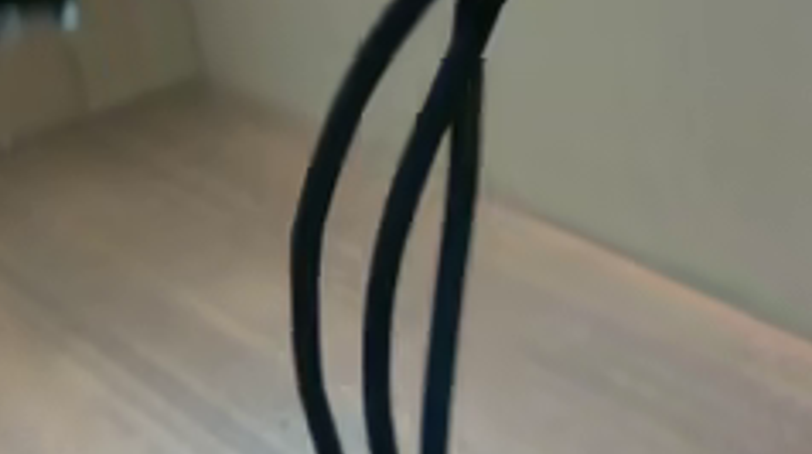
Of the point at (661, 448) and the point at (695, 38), the point at (661, 448) is lower.
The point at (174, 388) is 0.00 m above the table.
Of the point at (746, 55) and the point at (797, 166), the point at (797, 166) is lower.
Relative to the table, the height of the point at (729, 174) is 0.07 m.
